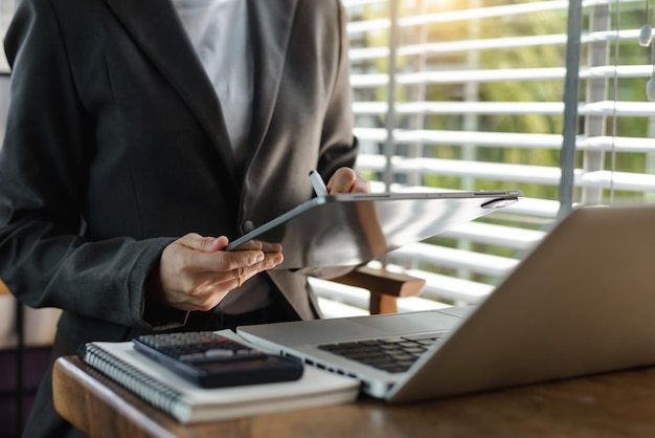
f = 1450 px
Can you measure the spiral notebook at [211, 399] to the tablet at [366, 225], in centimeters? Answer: They're about 33.1 centimeters apart.
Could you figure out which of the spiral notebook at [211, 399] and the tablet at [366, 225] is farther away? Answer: It's the tablet.
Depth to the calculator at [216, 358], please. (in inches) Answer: The calculator at [216, 358] sits about 42.4 inches away.
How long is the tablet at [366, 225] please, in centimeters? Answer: 27.1 centimeters, roughly.
